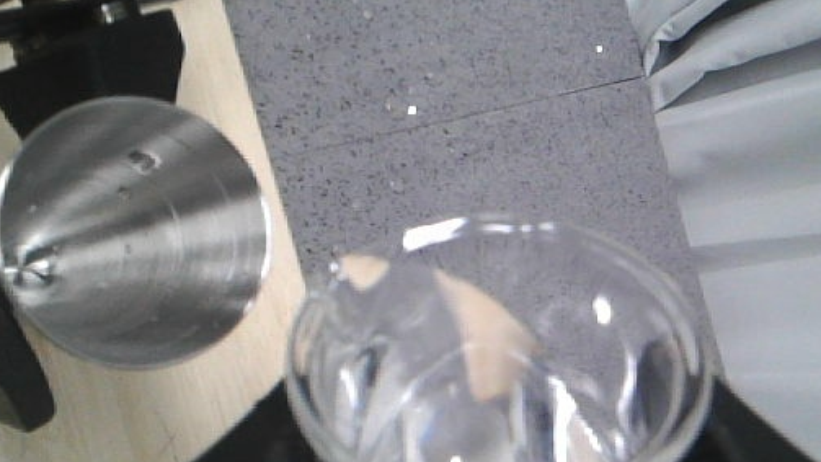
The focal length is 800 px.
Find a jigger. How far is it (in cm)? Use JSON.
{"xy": [131, 234], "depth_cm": 14.5}
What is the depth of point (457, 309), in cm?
13.8
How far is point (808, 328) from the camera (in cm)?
56.3
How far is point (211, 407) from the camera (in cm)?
28.5
